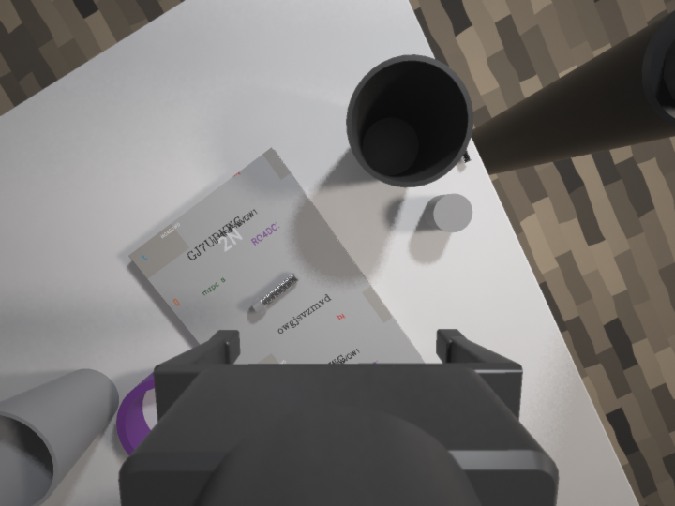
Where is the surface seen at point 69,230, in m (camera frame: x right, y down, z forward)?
(-0.227, -0.020, 0.272)

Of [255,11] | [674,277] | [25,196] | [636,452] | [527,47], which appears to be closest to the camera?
[255,11]

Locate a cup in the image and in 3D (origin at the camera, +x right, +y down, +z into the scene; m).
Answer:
[410, 121], at (0.056, -0.101, 0.245)

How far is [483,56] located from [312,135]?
918 mm

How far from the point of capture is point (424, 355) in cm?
28.2

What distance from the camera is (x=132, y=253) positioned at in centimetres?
26.1

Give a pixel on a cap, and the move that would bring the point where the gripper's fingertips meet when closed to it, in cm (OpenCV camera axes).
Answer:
[448,213], offset (8.2, -7.3, 8.1)

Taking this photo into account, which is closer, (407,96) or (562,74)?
(407,96)

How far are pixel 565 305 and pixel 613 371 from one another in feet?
0.929

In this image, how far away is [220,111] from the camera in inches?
10.05

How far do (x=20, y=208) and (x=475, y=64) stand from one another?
1057 mm

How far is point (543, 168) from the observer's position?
0.956 metres

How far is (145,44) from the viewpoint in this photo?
0.817ft

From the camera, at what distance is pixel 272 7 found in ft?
0.799

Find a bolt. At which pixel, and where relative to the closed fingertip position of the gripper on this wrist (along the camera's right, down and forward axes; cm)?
(274,294), offset (-5.1, -1.0, 9.9)

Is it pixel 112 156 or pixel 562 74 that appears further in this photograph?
pixel 562 74

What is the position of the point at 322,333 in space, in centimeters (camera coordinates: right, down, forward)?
(-1.3, 6.7, 26.8)

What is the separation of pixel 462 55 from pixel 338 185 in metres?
0.902

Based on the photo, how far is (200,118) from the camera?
0.841 feet

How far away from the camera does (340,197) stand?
0.864ft

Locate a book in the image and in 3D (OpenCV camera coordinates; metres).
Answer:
(254, 260), at (-0.068, 0.006, 0.260)
